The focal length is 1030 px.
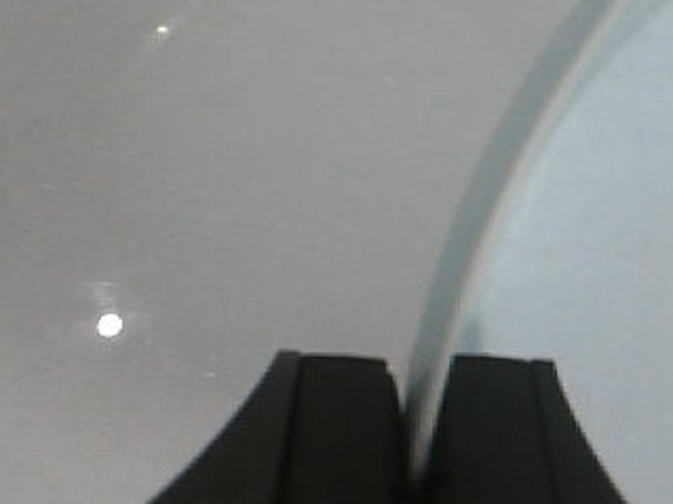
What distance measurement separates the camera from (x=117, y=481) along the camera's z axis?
24.9 cm

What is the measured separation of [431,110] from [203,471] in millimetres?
178

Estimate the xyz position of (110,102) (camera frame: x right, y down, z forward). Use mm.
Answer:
(-50, -34, 235)

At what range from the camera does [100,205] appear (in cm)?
23.8

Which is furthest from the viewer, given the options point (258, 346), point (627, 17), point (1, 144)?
point (258, 346)

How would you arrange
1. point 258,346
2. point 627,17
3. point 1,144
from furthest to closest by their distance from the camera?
point 258,346, point 1,144, point 627,17

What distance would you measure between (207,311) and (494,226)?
13.2 cm

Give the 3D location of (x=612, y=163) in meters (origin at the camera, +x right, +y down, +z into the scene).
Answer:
(0.035, -0.011, 0.128)

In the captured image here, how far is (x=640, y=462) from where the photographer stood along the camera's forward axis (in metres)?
0.143

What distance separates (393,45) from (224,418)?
0.327ft

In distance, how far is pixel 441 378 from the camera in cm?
12.0

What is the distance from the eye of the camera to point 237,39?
242 mm

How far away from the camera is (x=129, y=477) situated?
0.818 feet

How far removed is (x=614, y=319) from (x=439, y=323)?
2.3 centimetres

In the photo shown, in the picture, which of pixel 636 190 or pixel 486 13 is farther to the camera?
pixel 486 13

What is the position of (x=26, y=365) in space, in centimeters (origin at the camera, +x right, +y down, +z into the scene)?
(-6.8, 2.5, 23.8)

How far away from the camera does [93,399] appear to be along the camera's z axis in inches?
9.61

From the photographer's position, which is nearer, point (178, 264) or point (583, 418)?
point (583, 418)

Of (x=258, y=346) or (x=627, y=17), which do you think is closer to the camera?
(x=627, y=17)

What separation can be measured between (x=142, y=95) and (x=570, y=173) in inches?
5.30

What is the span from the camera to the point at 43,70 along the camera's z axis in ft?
0.753

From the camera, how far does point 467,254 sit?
0.137 meters

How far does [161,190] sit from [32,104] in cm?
3.3
